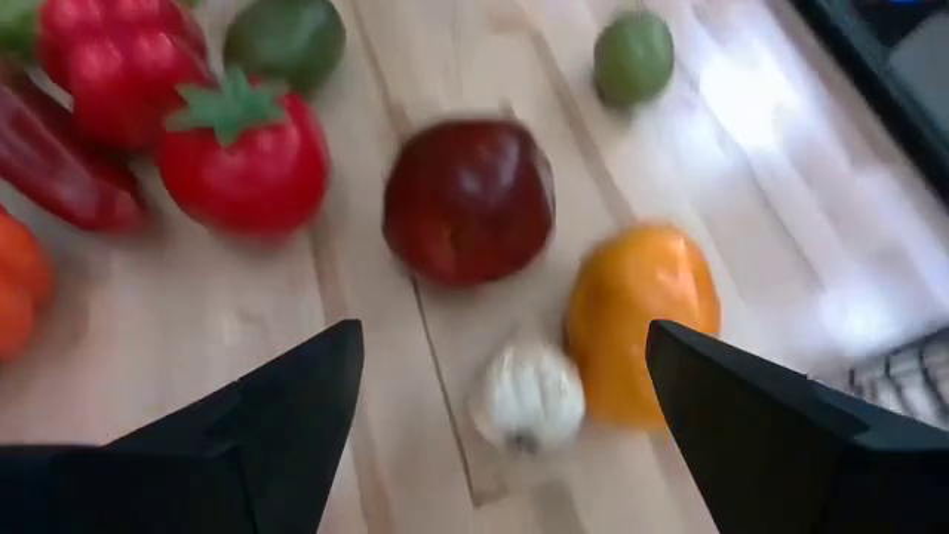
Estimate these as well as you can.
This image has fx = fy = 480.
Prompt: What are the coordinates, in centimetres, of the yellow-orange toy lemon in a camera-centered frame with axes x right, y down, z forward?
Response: (6.8, 0.6, 19.0)

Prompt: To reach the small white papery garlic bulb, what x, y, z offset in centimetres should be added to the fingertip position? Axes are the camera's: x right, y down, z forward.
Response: (1.0, 3.6, 7.3)

